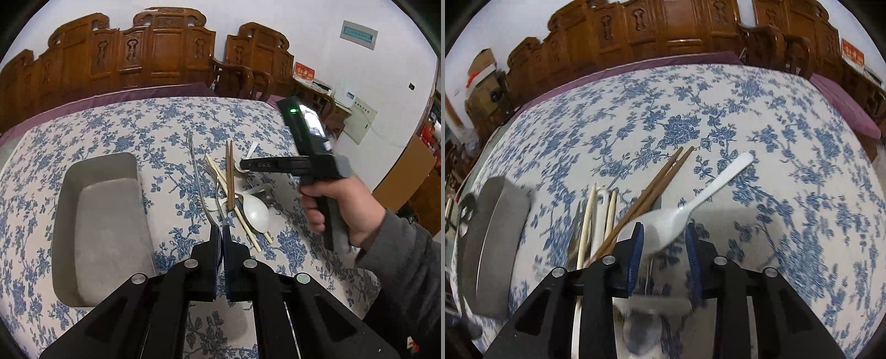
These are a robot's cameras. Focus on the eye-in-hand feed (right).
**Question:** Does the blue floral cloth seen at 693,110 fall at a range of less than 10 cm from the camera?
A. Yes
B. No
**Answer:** B

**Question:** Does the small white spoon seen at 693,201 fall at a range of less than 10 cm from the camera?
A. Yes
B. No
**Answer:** B

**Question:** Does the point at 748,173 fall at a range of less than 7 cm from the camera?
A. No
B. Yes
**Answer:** A

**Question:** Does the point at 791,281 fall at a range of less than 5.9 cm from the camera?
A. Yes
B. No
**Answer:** B

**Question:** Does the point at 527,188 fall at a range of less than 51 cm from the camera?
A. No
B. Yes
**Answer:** B

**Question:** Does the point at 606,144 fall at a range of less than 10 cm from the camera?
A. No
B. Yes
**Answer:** A

